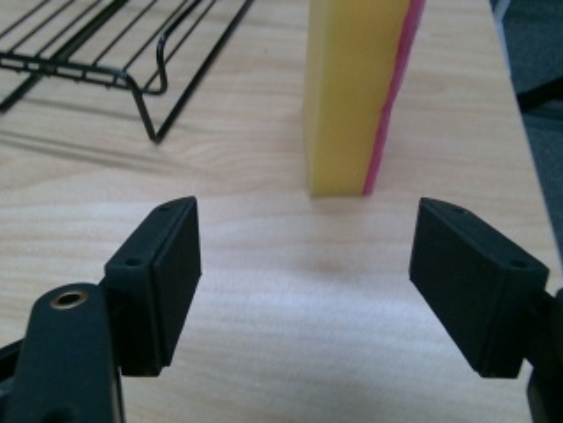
Please identify which of the spot at 426,351 and the spot at 16,37 is nearest the camera. the spot at 426,351
Depth to the spot at 343,101, please. 13.8 cm
The spot at 530,115 or the spot at 484,200: which one is farther away from the camera? the spot at 530,115
Is the gap between the camera and the spot at 438,337 smaller than 30 cm? True or false? true
How distant is the spot at 16,37 from the spot at 484,200? 33.3 cm
From the viewpoint of this shot, is the spot at 6,314 under 8.2 cm away? True or false? false
What distance separates the spot at 426,351 from the spot at 343,101? 9.7 cm
